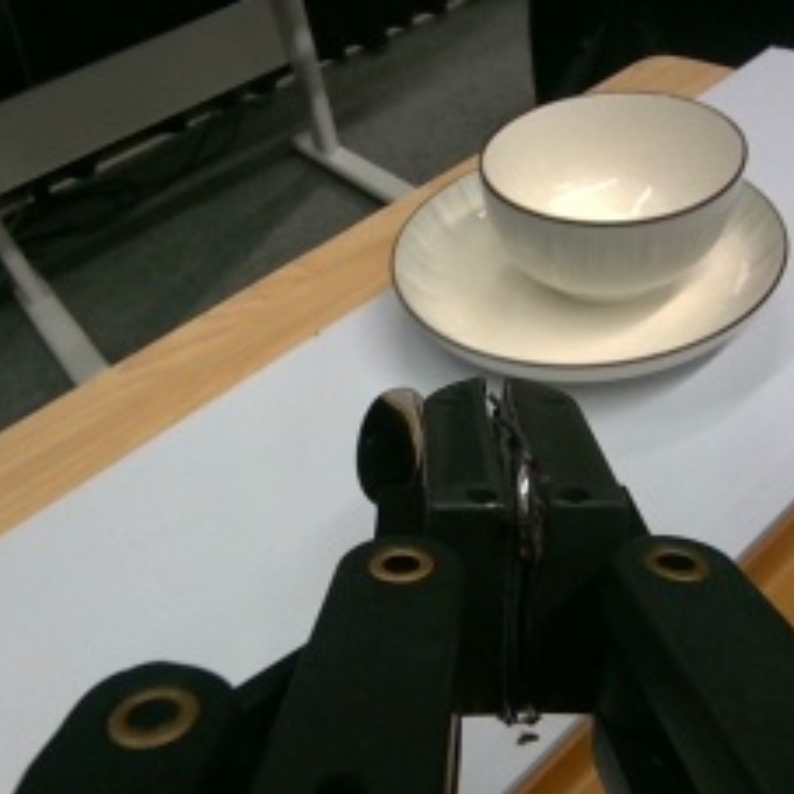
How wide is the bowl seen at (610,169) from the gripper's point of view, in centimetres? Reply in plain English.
About 10.0 cm, judging by the image.
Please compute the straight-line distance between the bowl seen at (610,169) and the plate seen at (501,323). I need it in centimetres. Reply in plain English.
They're about 9.5 cm apart.
